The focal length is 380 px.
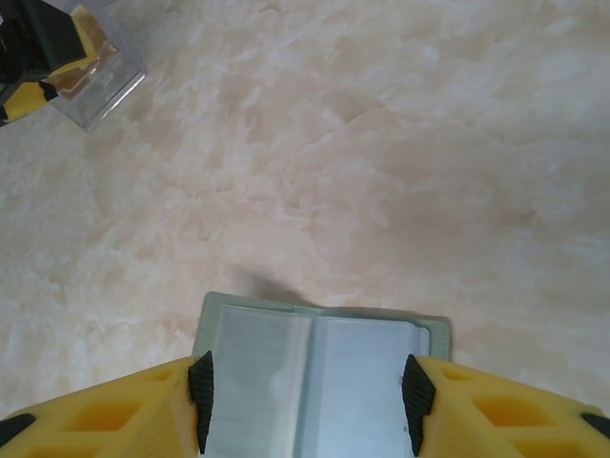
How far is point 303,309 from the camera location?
25.1cm

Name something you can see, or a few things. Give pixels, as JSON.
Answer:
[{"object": "clear box", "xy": [95, 86]}]

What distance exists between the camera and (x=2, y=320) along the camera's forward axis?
1.360 ft

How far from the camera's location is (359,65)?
0.984ft

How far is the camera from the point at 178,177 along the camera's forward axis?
0.356 metres

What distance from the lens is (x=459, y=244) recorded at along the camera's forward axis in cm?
22.6

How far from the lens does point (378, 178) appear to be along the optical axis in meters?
0.263

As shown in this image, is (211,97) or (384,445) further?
(211,97)

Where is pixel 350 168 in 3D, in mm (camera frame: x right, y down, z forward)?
(33, -47, 275)

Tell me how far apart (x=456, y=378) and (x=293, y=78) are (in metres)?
0.303

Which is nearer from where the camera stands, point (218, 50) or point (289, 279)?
point (289, 279)

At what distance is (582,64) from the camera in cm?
22.5

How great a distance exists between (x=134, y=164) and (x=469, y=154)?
0.323 m

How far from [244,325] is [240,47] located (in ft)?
0.911

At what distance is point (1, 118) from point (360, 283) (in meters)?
0.388

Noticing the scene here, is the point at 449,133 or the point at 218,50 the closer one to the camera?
the point at 449,133

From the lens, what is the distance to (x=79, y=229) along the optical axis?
401 mm

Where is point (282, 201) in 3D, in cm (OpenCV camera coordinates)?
(-1.8, -2.4, 29.3)
